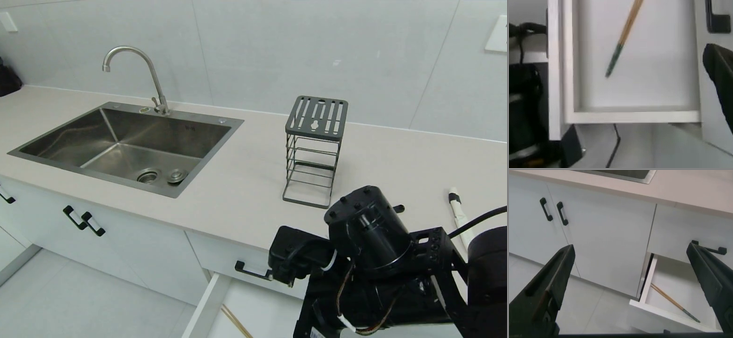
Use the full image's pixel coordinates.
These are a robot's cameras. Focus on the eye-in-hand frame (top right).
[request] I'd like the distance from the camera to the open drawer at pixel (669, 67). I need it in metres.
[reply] Around 0.636 m.
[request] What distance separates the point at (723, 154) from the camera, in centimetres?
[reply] Around 39.9 cm.
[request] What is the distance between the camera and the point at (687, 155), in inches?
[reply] Around 22.2 in.
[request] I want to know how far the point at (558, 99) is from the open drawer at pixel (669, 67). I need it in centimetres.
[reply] Around 27.4 cm.
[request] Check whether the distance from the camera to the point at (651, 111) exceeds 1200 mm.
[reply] No.
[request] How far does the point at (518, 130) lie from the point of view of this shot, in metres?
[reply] Around 0.822 m.
